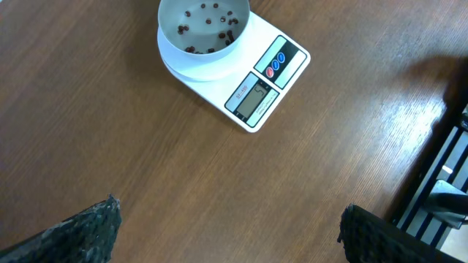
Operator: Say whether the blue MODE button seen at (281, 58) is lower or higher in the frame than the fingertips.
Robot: In the frame, the blue MODE button seen at (281, 58) appears higher than the fingertips.
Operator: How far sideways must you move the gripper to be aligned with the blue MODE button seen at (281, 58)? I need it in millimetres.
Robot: Just about 72 millimetres to the right.
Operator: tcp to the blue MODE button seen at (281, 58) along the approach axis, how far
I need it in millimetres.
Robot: That'd be 302 millimetres.
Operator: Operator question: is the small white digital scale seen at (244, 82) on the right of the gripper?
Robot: yes
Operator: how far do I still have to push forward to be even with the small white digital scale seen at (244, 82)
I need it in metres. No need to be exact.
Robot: That'd be 0.28 metres.
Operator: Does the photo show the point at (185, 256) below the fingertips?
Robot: Yes.
